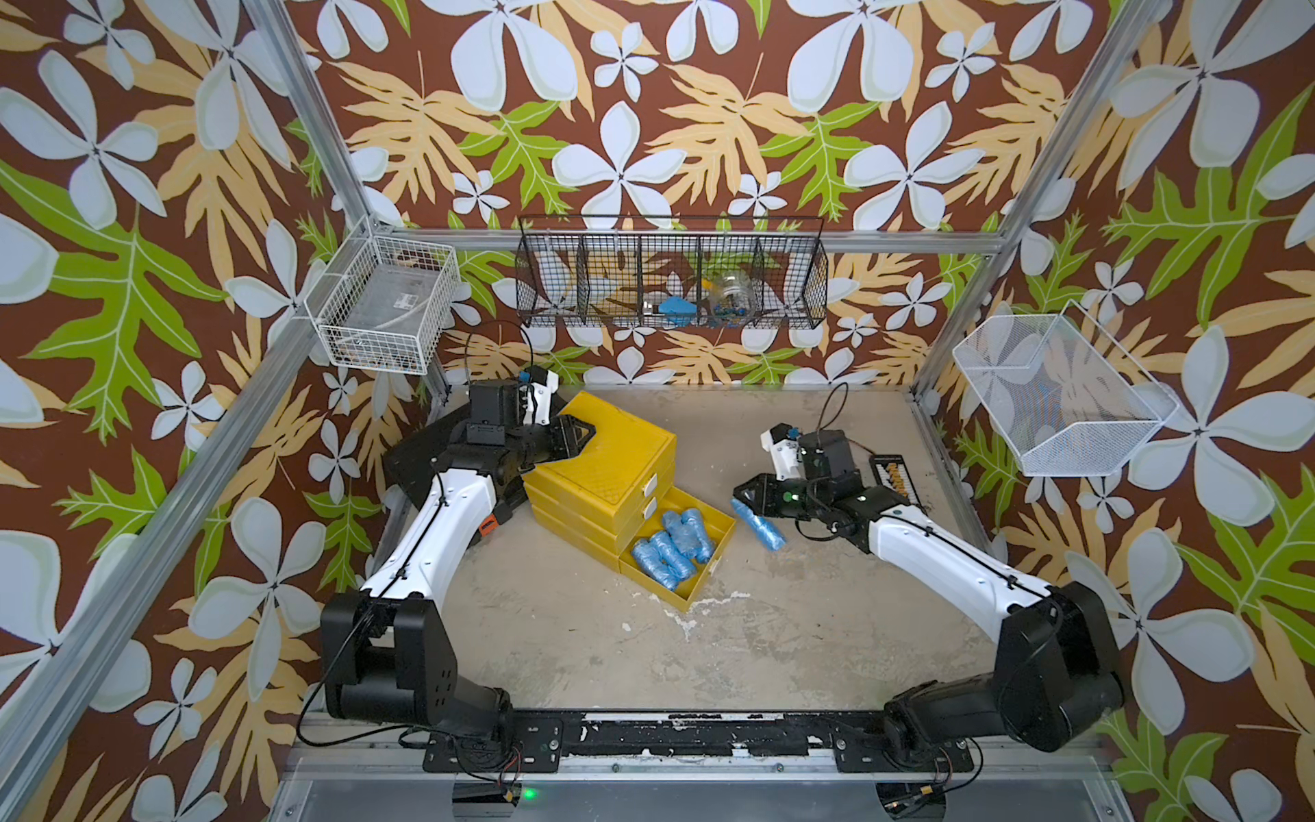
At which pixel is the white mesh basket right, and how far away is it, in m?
(1025, 368), 0.913 m
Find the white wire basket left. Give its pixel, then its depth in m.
(379, 300), 0.871 m
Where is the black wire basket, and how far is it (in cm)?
(611, 270), 98.2 cm
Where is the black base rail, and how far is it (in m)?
(764, 742), 0.766 m
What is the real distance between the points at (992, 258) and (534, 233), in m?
0.879
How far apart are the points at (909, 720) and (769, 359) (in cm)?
79.0
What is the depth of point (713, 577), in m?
0.916
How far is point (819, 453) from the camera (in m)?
0.679
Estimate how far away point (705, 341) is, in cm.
116.7
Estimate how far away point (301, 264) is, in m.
0.780
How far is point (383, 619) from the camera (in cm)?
45.8
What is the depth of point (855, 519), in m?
0.618
